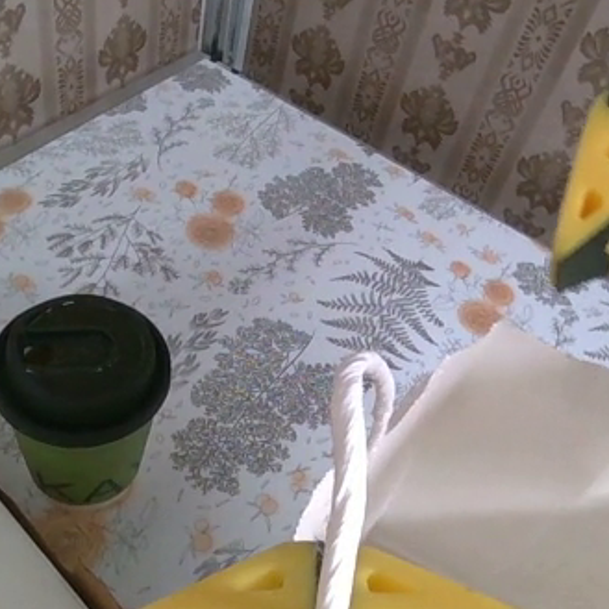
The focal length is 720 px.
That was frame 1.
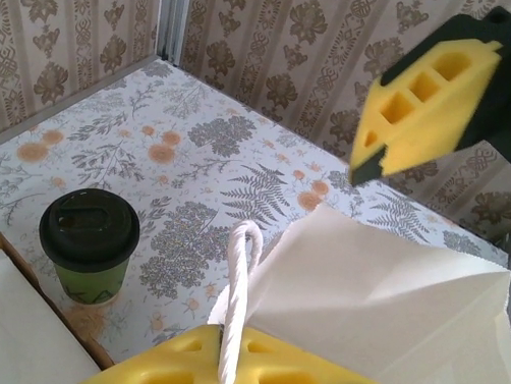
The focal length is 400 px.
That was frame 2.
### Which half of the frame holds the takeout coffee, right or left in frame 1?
left

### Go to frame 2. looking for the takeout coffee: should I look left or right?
left

